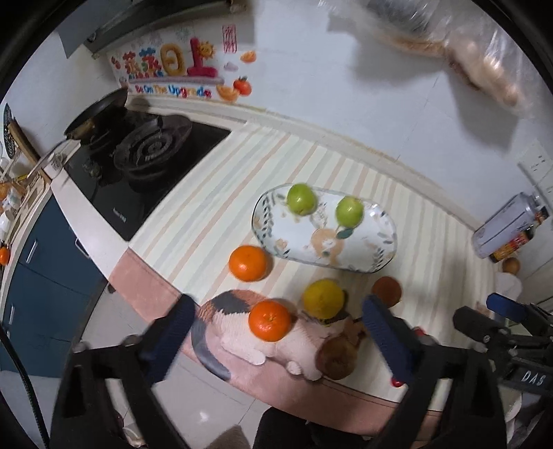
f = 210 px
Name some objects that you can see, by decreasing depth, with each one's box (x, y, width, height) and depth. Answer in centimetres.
1. orange fruit: [216, 85, 24, 17]; 50.0 cm
2. small red fruit: [233, 76, 19, 20]; 46.2 cm
3. black gas stove: [64, 109, 166, 132]; 41.2 cm
4. white patterned plate: [252, 184, 145, 89]; 38.1 cm
5. orange fruit: [240, 50, 16, 13]; 37.0 cm
6. green fruit: [287, 183, 31, 33]; 36.5 cm
7. green fruit: [336, 197, 28, 31]; 35.0 cm
8. orange fruit: [228, 245, 40, 37]; 31.6 cm
9. brown round fruit: [371, 276, 31, 32]; 30.1 cm
10. yellow lemon: [302, 279, 43, 41]; 28.5 cm
11. orange fruit: [248, 300, 43, 42]; 27.8 cm
12. brown round fruit: [316, 335, 41, 45]; 24.6 cm

